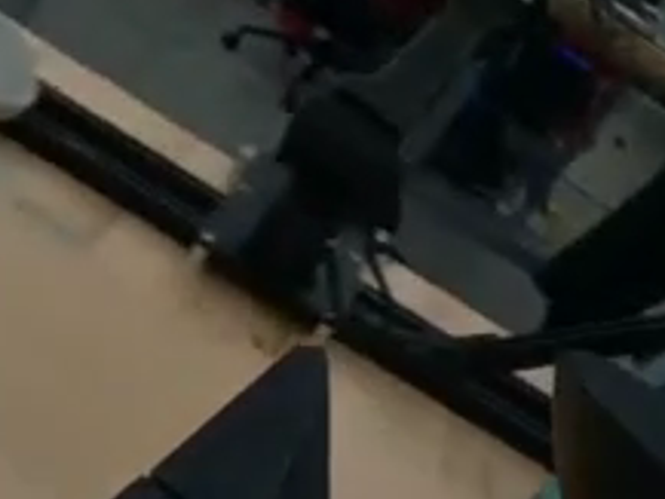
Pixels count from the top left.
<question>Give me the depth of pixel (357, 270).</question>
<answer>0.761 meters</answer>
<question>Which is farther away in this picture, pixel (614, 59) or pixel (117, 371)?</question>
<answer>pixel (614, 59)</answer>
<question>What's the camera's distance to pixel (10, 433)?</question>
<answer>0.297 meters</answer>
